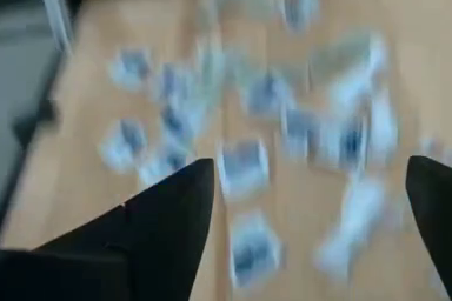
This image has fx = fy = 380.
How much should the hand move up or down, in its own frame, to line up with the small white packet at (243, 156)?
down: 12.0 cm

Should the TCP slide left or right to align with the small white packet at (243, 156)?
left

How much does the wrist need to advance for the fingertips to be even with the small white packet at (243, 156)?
23.6 cm

